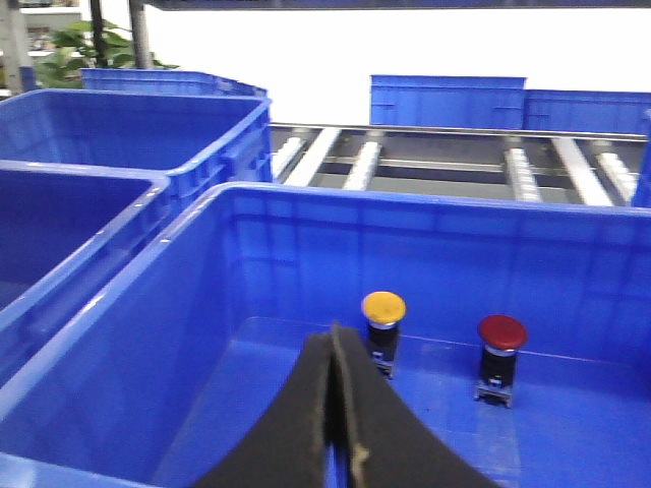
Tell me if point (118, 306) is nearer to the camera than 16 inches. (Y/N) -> Y
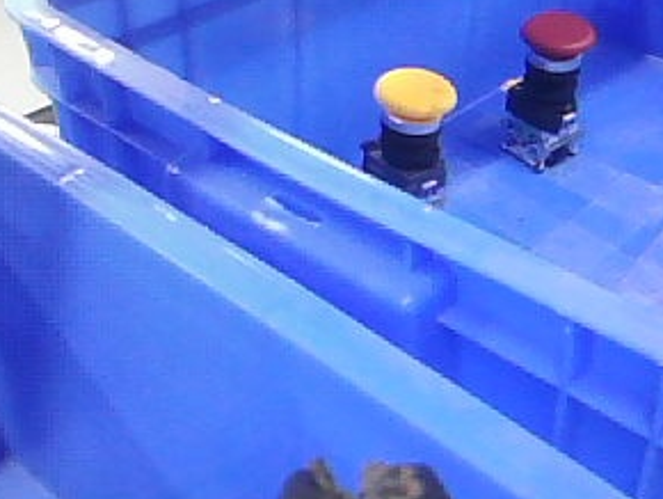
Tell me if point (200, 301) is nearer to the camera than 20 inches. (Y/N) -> Y
